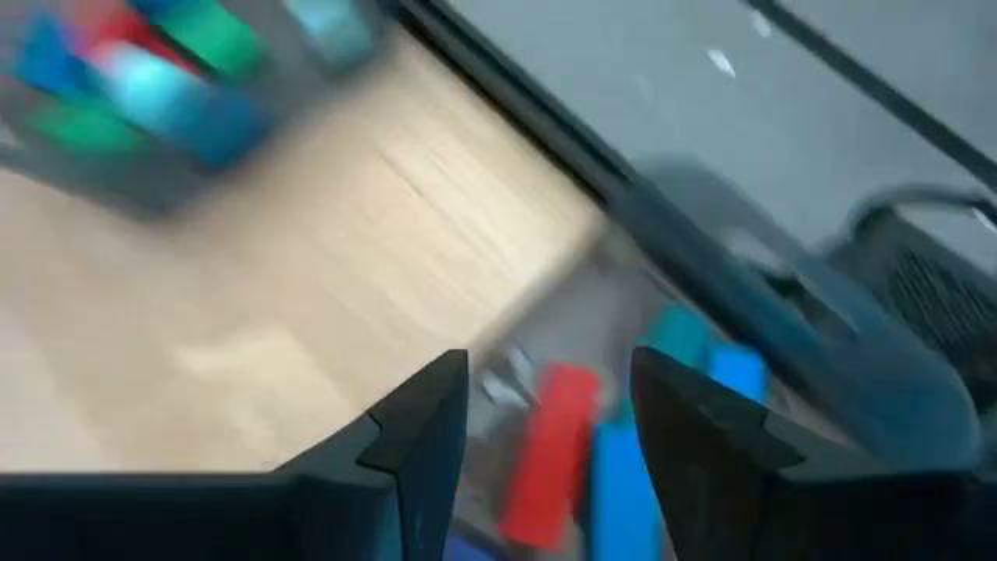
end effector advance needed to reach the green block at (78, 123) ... 15.3 centimetres
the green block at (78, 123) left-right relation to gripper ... left
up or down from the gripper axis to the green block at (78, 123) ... up
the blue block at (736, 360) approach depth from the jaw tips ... 10.1 centimetres
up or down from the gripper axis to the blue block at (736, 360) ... down
